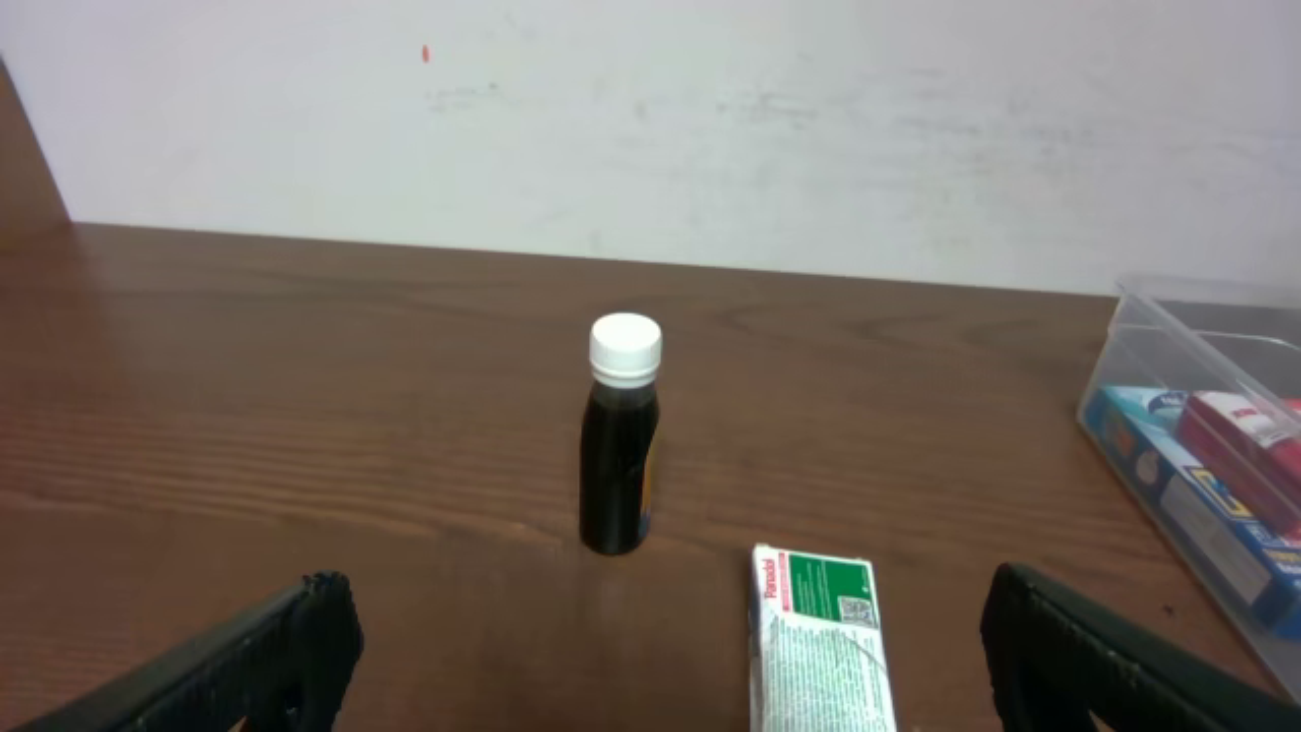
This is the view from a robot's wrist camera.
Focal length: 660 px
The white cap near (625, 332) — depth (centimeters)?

Approx. 27.1 cm

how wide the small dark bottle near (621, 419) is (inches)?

Approx. 1.2 in

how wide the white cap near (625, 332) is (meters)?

Approx. 0.028 m

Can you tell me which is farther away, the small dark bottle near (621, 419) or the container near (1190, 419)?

The container

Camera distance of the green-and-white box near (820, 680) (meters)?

Approx. 0.233 m

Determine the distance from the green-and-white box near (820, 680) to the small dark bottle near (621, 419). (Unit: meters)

Approx. 0.124 m

